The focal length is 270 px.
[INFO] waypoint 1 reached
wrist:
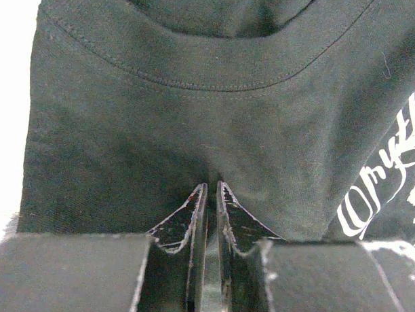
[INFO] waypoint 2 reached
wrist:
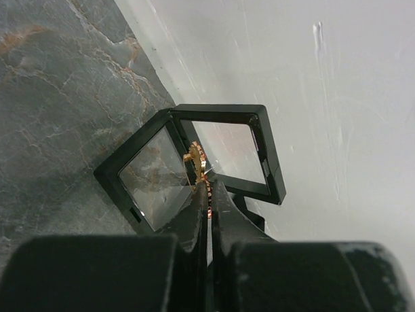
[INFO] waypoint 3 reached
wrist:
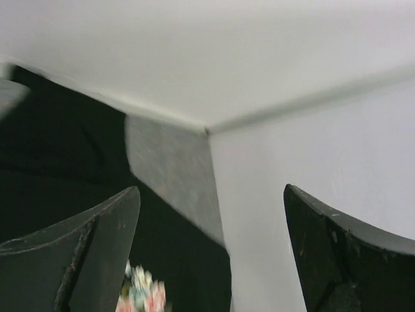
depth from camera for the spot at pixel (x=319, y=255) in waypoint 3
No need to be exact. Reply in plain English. Maybe 99 millimetres.
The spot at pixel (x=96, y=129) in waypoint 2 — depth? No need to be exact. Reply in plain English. 146 millimetres.
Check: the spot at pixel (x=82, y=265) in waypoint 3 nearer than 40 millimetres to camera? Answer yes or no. no
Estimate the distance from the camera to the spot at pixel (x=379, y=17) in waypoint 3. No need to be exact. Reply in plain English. 363 millimetres.
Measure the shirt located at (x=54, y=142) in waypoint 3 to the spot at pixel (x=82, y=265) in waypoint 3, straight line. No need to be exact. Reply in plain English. I'd say 332 millimetres.
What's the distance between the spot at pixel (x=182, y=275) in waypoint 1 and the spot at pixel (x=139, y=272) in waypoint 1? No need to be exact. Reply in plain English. Around 30 millimetres, point to point.
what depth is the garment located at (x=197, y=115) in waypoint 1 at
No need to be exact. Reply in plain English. 126 millimetres.
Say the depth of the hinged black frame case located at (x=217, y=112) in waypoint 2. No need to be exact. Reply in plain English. Roughly 159 millimetres from the viewpoint.
